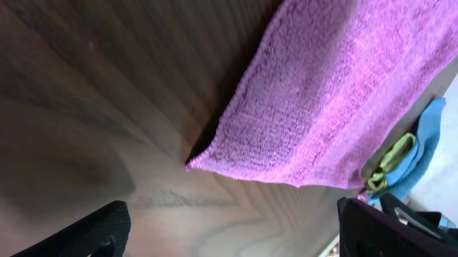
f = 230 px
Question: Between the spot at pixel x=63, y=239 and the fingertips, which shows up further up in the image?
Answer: In the image, the fingertips appear further up.

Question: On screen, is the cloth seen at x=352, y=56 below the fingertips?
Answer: No.

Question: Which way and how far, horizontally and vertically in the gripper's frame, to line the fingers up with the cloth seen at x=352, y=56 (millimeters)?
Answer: It's 79mm right and 49mm up.

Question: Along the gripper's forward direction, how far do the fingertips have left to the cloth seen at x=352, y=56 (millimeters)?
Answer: About 85mm, forward only.

